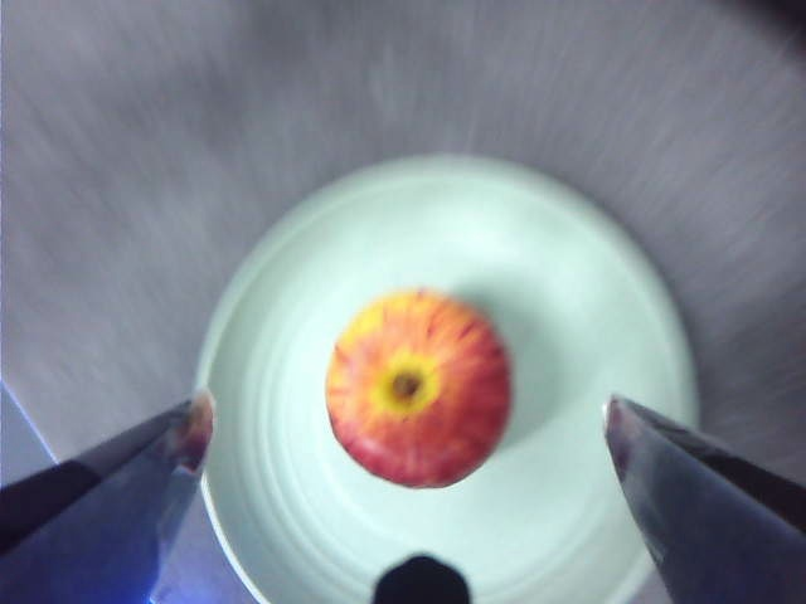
Does the apple measure less than 4 cm in width?
A) No
B) Yes
A
Direction in the image for moving the green plate at (535, 527) to the apple? Pick up or down.
A) down
B) up
B
